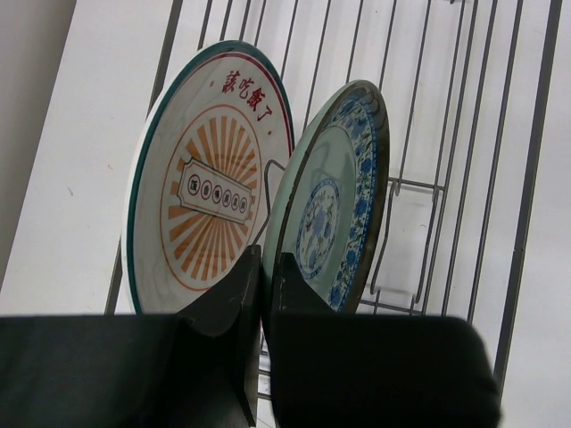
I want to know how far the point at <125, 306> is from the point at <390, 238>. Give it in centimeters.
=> 26.3 cm.
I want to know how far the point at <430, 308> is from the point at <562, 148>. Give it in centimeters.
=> 19.1 cm.
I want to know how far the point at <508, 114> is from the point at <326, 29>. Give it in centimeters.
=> 19.1 cm.
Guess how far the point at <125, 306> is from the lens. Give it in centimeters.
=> 34.0 cm.
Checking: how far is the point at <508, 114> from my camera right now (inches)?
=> 12.8 in.
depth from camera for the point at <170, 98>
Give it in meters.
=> 0.150 m.
